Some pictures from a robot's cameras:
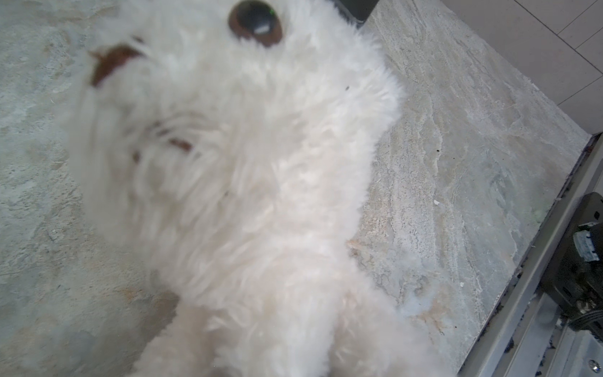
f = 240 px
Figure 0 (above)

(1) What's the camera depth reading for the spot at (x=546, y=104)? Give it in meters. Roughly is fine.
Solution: The depth is 0.48 m.
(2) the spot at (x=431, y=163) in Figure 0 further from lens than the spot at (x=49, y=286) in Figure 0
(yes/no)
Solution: yes
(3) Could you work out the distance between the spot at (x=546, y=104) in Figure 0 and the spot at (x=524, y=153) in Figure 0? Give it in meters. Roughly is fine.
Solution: Straight line: 0.16 m.
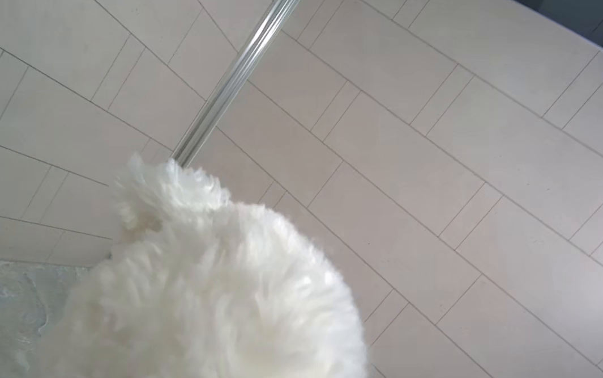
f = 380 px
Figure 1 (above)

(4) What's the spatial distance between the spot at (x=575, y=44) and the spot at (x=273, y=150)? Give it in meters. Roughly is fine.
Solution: Somewhere around 0.57 m.
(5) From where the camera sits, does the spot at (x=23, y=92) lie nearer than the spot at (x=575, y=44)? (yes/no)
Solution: yes
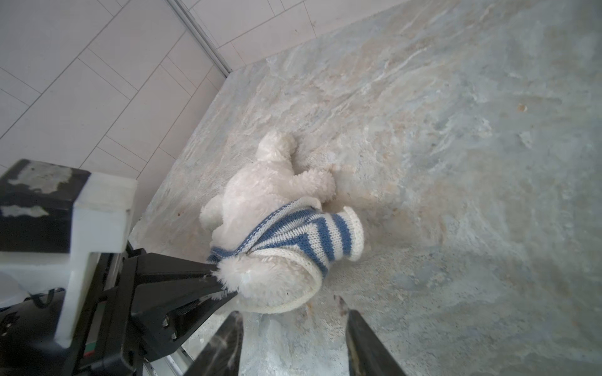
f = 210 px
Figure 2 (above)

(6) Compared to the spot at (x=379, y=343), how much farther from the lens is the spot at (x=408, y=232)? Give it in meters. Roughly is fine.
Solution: 0.17 m farther.
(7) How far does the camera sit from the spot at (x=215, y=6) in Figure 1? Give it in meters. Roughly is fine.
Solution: It's 0.80 m away.
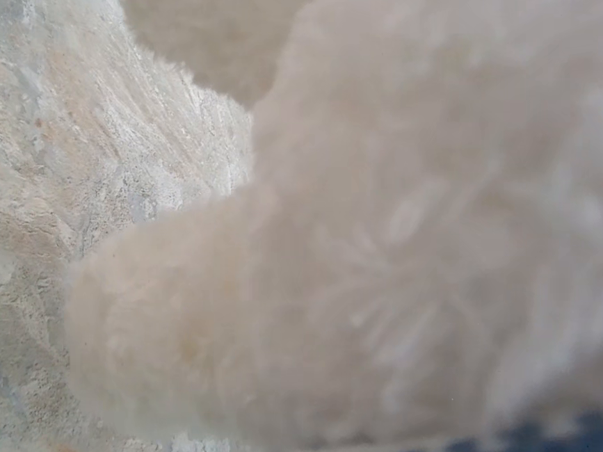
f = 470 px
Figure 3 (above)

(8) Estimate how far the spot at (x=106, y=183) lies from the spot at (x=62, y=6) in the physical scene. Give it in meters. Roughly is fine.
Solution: Roughly 0.11 m in a straight line.
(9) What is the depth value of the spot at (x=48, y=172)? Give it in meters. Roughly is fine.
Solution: 0.20 m from the camera.
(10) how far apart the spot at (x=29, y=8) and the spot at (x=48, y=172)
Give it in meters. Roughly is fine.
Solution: ~0.10 m
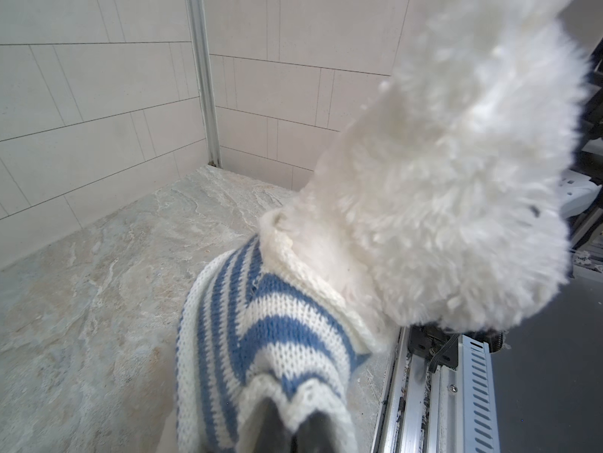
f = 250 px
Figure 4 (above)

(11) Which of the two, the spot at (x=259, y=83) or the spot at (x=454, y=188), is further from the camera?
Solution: The spot at (x=259, y=83) is further.
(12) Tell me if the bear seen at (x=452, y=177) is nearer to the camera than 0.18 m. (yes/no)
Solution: yes
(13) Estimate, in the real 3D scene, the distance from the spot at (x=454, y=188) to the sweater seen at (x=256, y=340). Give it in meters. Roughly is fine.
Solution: Estimated: 0.08 m.
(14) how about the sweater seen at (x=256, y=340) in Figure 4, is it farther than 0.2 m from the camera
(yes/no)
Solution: no
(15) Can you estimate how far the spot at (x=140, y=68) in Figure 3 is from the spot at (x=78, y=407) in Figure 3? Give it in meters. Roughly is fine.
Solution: Around 0.23 m.
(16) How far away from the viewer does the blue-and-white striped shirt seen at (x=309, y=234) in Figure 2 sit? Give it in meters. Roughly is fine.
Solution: It's about 0.17 m away.
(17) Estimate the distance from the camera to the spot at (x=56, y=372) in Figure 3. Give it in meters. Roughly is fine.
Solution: The camera is 0.16 m from the spot at (x=56, y=372) in Figure 3.
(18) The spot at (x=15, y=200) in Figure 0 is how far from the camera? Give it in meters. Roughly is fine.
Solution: Maybe 0.15 m.
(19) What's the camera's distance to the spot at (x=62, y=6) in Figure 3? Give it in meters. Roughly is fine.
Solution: The spot at (x=62, y=6) in Figure 3 sits about 0.26 m away.
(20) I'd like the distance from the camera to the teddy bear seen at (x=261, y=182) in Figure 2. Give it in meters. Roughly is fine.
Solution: Its depth is about 0.26 m.
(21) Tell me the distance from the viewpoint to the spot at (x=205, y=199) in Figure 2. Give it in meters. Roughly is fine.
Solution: About 0.48 m.
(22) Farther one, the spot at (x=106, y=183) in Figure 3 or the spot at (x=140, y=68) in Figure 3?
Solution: the spot at (x=140, y=68) in Figure 3
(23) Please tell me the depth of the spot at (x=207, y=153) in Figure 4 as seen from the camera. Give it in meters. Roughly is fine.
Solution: It's about 0.90 m away.
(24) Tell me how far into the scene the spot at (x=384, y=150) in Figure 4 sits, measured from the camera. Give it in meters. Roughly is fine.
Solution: Estimated at 0.10 m.
